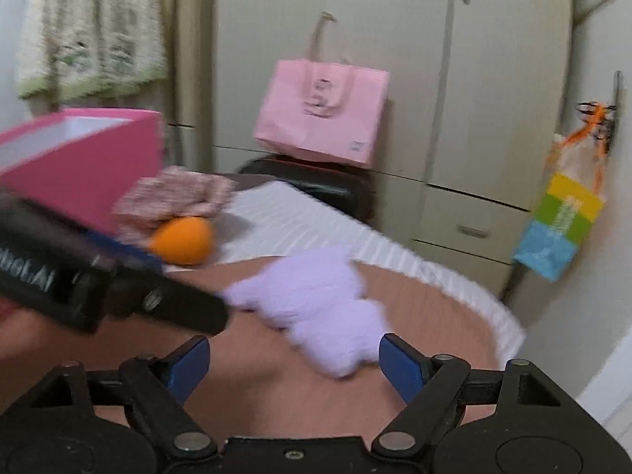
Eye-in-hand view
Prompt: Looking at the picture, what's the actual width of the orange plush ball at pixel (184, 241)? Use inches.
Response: Roughly 1.5 in

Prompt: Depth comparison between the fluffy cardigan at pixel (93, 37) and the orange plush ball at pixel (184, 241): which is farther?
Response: The fluffy cardigan

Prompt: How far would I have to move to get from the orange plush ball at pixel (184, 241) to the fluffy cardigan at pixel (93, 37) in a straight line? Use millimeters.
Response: Roughly 1054 mm

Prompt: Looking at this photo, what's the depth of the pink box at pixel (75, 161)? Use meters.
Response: Roughly 0.243 m

